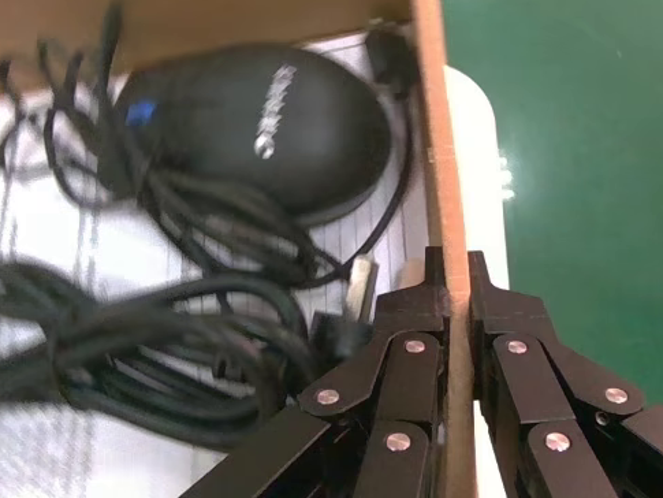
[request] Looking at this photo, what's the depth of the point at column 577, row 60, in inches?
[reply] Close to 45.1 inches.
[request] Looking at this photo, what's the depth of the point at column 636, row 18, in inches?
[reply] Close to 45.5 inches.
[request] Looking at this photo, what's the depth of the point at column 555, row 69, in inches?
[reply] Close to 45.2 inches.
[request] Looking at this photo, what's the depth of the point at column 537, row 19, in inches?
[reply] Close to 46.8 inches.
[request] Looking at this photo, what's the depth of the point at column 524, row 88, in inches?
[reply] Close to 45.1 inches.
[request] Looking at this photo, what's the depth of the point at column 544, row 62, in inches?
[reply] Close to 45.5 inches.
